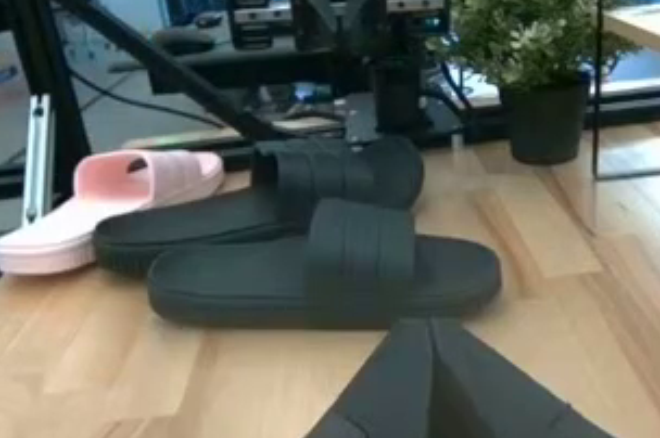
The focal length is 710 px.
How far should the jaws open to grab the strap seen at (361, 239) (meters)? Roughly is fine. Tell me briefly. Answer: The strap seen at (361, 239) is approximately 0.07m in width.
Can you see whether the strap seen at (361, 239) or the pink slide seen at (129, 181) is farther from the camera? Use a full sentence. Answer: As for the strap seen at (361, 239) and the pink slide seen at (129, 181), the farther away is the pink slide.
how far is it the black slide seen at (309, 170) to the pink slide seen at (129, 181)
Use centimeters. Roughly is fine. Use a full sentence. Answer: The straight-line distance between the black slide seen at (309, 170) and the pink slide seen at (129, 181) is 19cm.
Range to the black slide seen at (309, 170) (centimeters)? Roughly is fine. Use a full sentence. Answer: Seen from the camera, the black slide seen at (309, 170) lies at a depth of 56cm.
